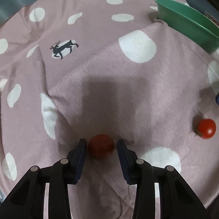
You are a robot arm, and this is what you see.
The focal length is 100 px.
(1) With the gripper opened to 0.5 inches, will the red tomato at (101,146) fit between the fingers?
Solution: No.
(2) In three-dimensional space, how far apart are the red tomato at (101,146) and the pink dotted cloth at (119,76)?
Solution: 4 inches.
